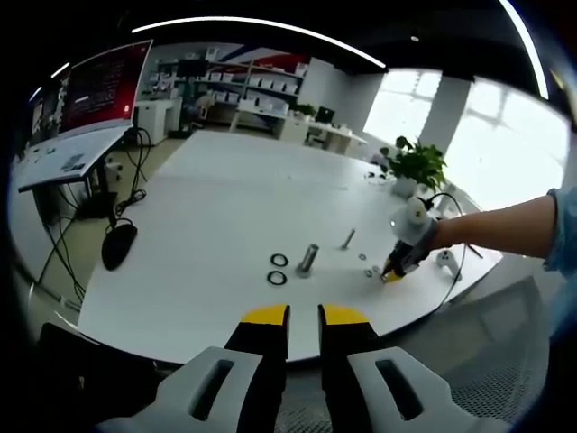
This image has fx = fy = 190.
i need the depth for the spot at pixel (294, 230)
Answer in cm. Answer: approx. 46.2 centimeters
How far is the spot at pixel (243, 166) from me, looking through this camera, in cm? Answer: approx. 68.9 centimeters
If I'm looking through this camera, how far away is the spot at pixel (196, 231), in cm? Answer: approx. 36.3 centimeters
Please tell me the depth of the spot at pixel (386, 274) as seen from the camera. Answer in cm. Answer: approx. 39.8 centimeters
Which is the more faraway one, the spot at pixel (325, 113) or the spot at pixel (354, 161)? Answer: the spot at pixel (325, 113)
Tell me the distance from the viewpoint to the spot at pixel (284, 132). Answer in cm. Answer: approx. 303.9 centimeters
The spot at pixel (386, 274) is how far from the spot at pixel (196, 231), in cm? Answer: approx. 43.2 centimeters
